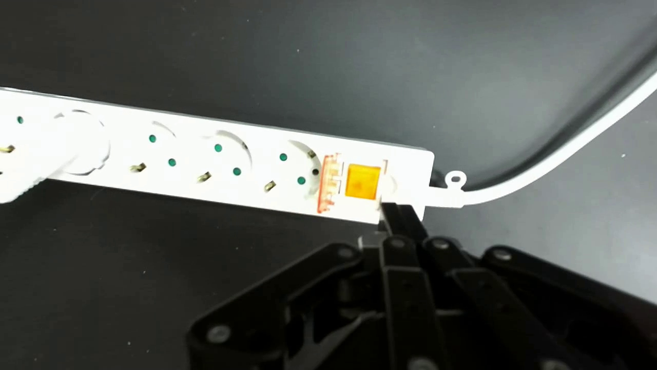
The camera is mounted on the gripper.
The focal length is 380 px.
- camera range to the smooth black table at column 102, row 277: 28.2 centimeters.
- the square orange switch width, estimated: 1.9 centimeters.
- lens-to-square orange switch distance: 23.0 centimeters.
